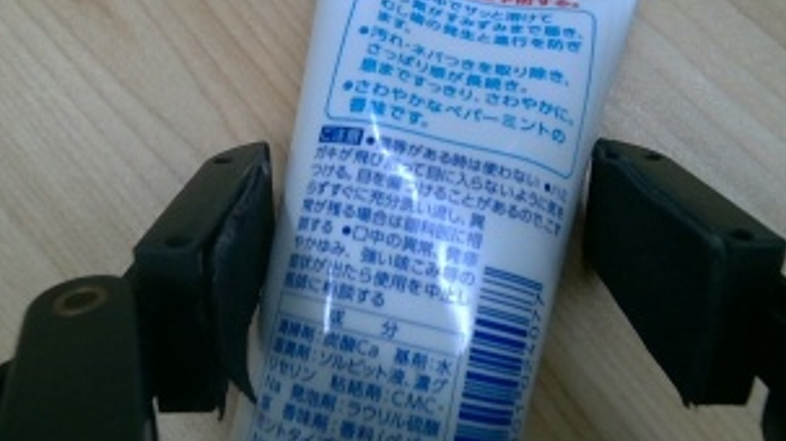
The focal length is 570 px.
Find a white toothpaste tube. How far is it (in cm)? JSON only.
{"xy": [476, 1], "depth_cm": 10.2}
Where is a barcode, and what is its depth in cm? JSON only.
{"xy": [509, 294], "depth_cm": 7.9}
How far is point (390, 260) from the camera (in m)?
0.08
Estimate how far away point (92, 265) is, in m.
0.11
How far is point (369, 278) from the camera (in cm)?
7.7
